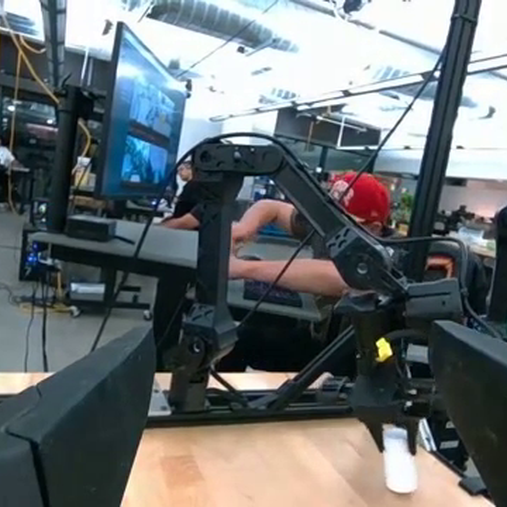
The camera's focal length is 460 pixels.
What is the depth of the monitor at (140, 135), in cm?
130.7
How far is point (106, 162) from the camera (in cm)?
112.4
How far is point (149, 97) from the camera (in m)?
1.32
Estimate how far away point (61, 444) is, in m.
0.06
